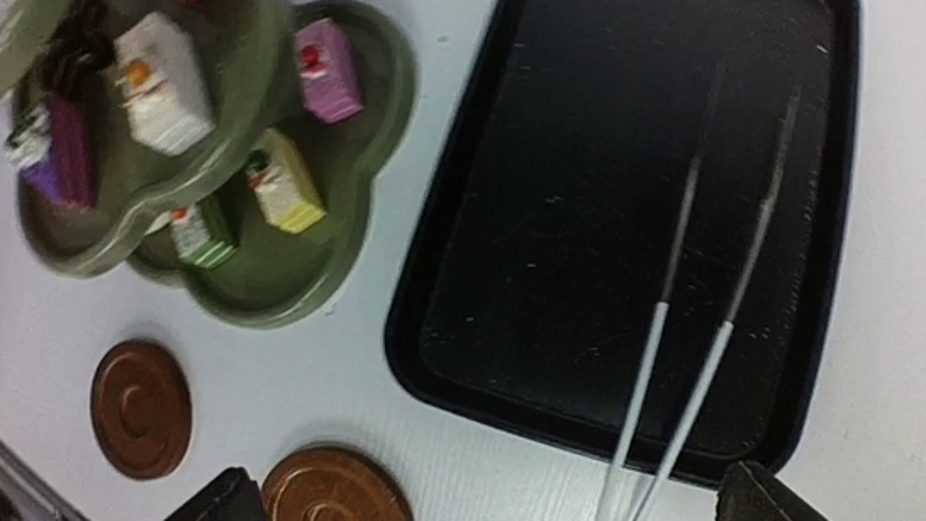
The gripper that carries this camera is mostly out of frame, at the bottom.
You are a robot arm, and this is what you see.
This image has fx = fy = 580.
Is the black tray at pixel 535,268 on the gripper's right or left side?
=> Right.
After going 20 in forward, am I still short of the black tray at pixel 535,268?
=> No.
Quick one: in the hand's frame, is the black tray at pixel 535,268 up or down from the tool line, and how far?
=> Down by 3.7 in.
